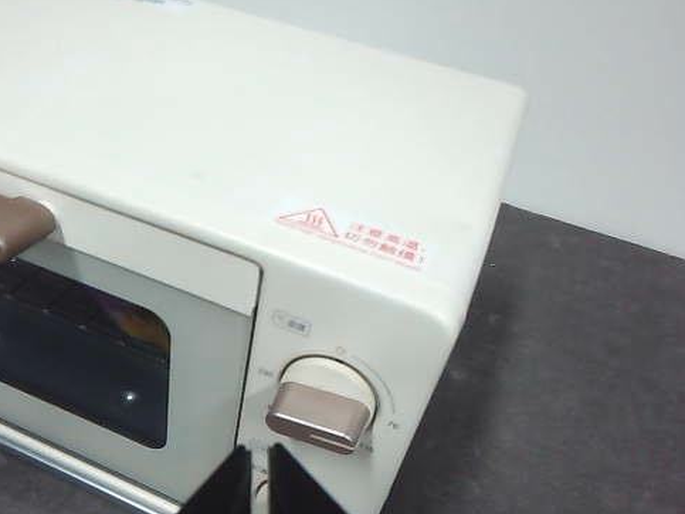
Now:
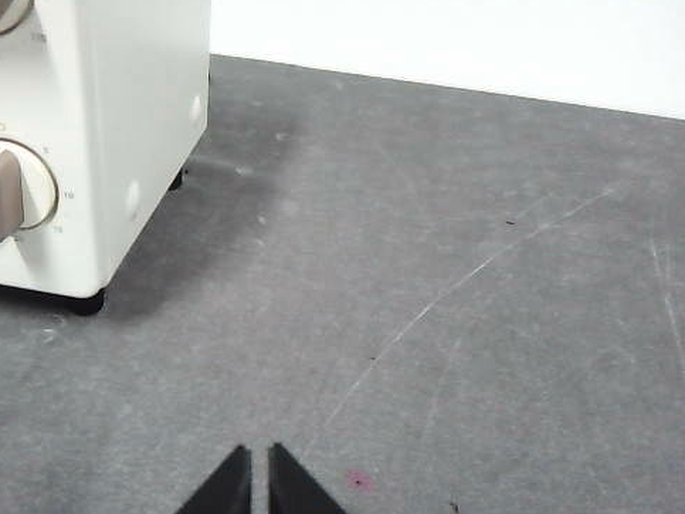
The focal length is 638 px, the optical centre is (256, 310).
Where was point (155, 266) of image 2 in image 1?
hidden
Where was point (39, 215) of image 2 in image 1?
out of view
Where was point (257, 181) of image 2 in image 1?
[471, 388]
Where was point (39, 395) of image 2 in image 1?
out of view
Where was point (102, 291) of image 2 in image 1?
out of view
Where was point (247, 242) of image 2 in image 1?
[463, 483]
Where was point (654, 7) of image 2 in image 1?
out of view
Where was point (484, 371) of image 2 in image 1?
out of view
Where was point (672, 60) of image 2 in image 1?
out of view
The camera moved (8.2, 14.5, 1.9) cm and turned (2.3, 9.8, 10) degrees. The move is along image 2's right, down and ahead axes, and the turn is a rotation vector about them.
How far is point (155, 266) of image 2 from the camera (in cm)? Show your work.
Same point in image 1: hidden, so can't triangulate
Depth by eye ≈ 35.6 cm
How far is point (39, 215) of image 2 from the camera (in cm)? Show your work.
Same point in image 1: out of view, so can't triangulate
Depth by eye ≈ 25.5 cm
